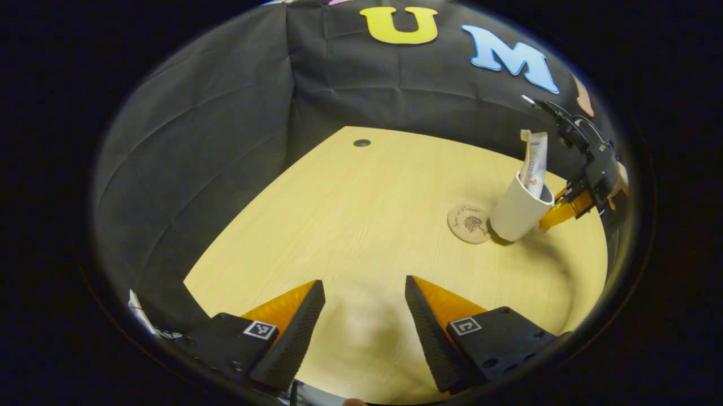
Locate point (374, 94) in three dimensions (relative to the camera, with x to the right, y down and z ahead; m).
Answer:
(0.058, -0.560, 0.651)

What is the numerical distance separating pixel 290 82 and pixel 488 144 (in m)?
1.004

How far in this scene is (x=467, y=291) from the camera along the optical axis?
21.1 cm

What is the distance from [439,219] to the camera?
32.2 centimetres

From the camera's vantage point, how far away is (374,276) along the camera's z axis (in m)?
0.253

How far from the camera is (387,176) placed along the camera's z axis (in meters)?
0.431

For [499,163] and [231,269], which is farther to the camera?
[499,163]

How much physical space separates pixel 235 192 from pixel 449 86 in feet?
3.399

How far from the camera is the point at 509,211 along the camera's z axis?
22.3 cm

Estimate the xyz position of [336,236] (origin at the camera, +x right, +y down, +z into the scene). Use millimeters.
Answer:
(-44, 64, 313)

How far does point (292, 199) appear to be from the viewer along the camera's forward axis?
0.390 metres

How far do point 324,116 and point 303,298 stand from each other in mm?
930

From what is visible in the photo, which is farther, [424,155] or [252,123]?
[252,123]

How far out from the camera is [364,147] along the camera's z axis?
0.552 m

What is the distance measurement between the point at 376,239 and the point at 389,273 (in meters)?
0.072

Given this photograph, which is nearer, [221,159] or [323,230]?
[323,230]

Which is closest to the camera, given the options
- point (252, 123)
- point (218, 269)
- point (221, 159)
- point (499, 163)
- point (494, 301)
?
point (494, 301)

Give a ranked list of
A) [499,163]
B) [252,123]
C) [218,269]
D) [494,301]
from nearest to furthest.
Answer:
[494,301]
[218,269]
[499,163]
[252,123]

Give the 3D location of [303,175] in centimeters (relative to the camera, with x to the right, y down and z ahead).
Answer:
(-15.6, -9.0, 45.6)

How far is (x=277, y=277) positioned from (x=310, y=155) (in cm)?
43.0

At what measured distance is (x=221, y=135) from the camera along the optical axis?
467 mm

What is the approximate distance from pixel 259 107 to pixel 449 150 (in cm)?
79.9

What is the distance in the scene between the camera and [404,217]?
0.333 m
